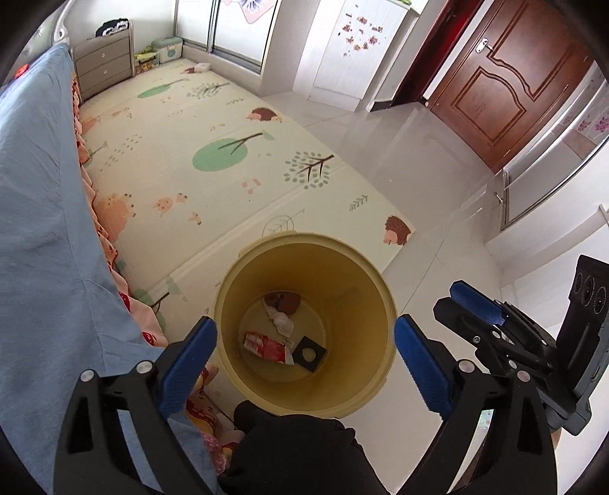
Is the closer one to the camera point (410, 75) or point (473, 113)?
point (410, 75)

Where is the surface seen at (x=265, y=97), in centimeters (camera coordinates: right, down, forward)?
(-20.8, -80.6, 99.5)

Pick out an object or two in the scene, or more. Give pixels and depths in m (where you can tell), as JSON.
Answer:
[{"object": "yellow bin", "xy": [305, 244], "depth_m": 0.377}, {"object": "blue bed", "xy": [38, 229]}, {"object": "crumpled white scrap", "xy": [282, 323], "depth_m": 0.537}, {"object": "play mat", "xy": [213, 160], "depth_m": 0.722}, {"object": "red snack wrapper", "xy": [267, 347], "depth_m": 0.499}]

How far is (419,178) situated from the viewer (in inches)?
40.69

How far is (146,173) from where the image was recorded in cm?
62.8

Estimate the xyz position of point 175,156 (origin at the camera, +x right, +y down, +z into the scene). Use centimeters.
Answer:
(-46.6, -34.9, 68.9)

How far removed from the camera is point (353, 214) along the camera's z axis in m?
0.777

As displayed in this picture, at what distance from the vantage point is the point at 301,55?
0.884 meters

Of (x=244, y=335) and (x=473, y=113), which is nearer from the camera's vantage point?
(x=244, y=335)

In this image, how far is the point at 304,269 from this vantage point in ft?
1.512

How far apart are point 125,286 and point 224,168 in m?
0.500

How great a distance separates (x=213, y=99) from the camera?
0.884 metres

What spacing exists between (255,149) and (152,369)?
85.8cm

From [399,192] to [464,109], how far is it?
4.808ft

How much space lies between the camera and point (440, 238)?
0.885 m

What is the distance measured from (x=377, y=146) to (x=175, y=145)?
919mm

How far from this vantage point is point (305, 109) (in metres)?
1.023

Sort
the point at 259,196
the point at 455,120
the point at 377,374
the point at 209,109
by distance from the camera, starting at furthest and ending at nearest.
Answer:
the point at 455,120, the point at 209,109, the point at 259,196, the point at 377,374
